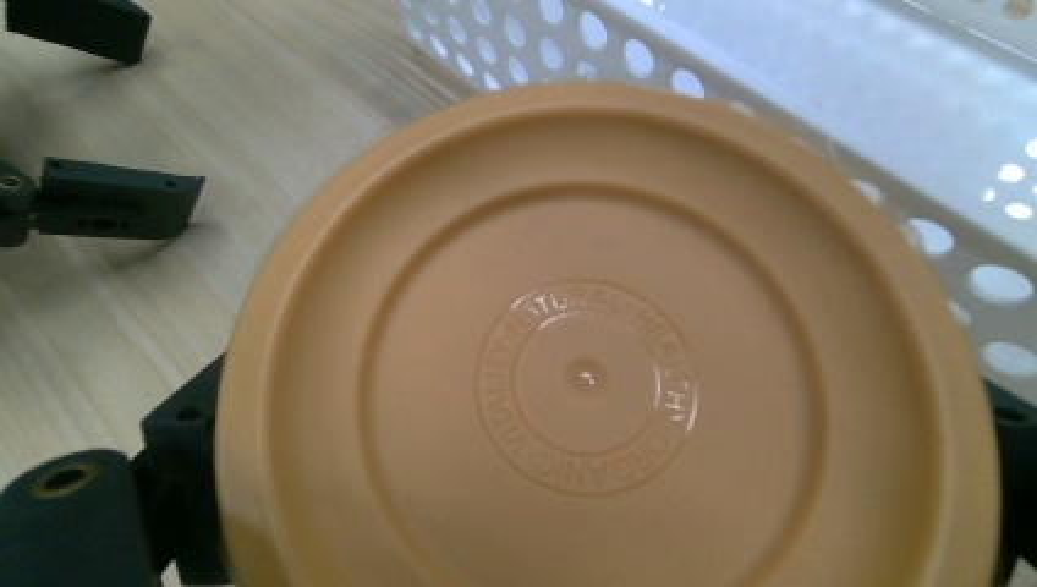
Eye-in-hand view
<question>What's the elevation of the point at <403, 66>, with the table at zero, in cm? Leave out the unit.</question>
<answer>0.0</answer>
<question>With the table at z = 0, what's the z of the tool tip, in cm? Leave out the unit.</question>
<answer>4.5</answer>
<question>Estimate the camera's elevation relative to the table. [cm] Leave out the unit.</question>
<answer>14.9</answer>
